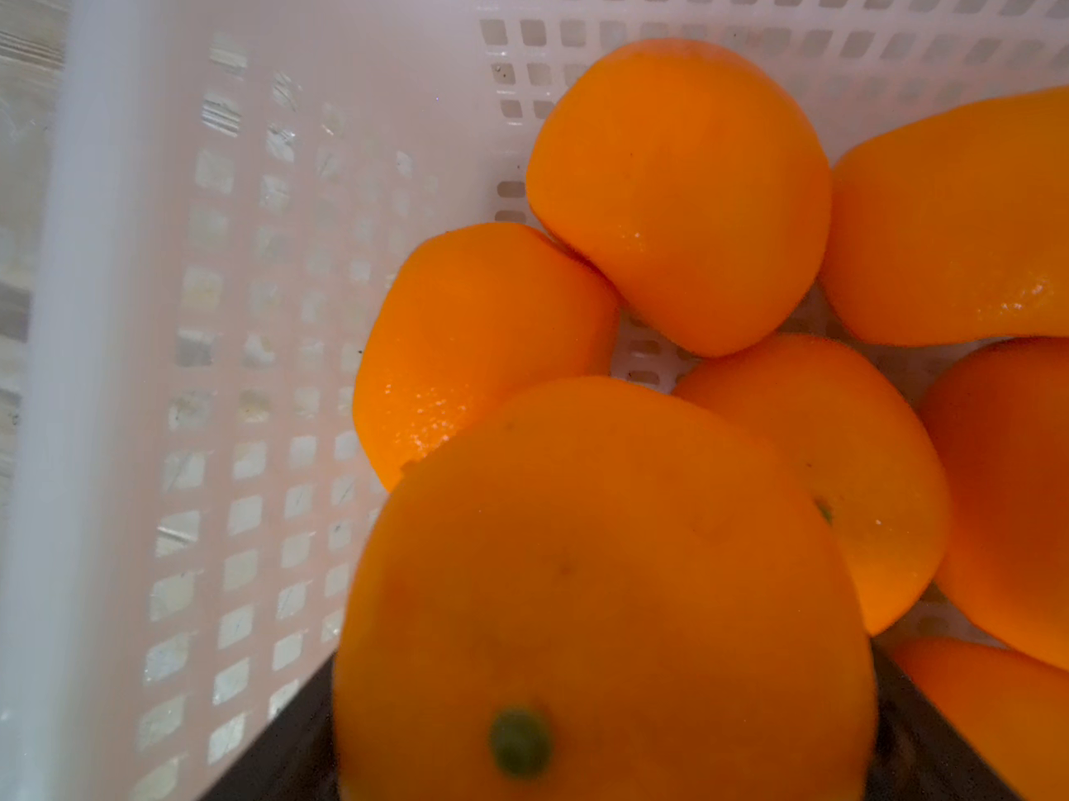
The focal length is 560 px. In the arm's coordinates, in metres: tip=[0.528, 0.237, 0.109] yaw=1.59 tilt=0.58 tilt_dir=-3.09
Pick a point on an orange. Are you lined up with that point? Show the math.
Orange: at (607, 675)
Going straight down, the gripper lands at: (585, 659)
Gap right in the image ≈ 0.002 m
Gap up in the image ≈ 0.012 m (as if seen from straight overhead; perspective puts the point's pixel below the landing spot)
Image right, in the arm's axes = (cos(yaw), sin(yaw)) = (cos(1.59), sin(1.59)) = (-0.019, 1.000)
Image up, in the arm's axes = (-sin(yaw), cos(yaw)) = (-1.000, -0.019)
Move = gap right × image right + gap up × image up = 0.002 × (-0.019, 1.000) + 0.012 × (-1.000, -0.019) = (-0.012, 0.002) m
Goal = tip + move = (0.528, 0.237) + (-0.012, 0.002) = (0.516, 0.239) m
Distance to move = √((-0.012)² + 0.002²) = 0.012 m
Lined up (within 0.02 m)? 0.012 < 0.02, so yes
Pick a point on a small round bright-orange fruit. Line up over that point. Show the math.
Small round bright-orange fruit: at (800, 389)
Going straight down, the gripper lands at: (585, 659)
Gap right in the image ≈ 0.048 m
Gap up in the image ≈ 0.044 m
Image right, in the arm's axes = (cos(yaw), sin(yaw)) = (cos(1.59), sin(1.59)) = (-0.019, 1.000)
Image up, in the arm's axes = (-sin(yaw), cos(yaw)) = (-1.000, -0.019)
Move = gap right × image right + gap up × image up = 0.048 × (-0.019, 1.000) + 0.044 × (-1.000, -0.019) = (-0.045, 0.047) m
Goal = tip + move = (0.528, 0.237) + (-0.045, 0.047) = (0.483, 0.284) m
Distance to move = √((-0.045)² + 0.047²) = 0.065 m
Lined up already (within 0.02 m)? 0.065 ≥ 0.02, so no
